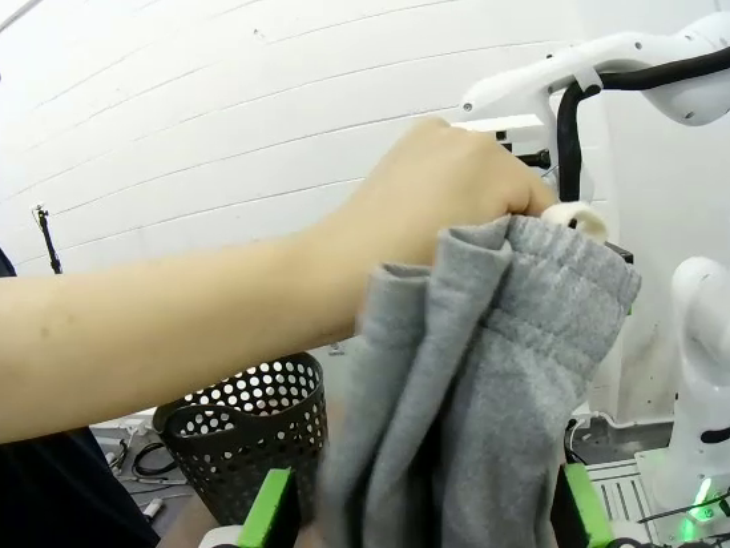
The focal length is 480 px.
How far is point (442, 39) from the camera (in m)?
1.51
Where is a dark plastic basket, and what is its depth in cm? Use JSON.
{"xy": [254, 423], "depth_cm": 53.4}
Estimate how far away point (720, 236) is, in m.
1.38
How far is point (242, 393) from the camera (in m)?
0.75
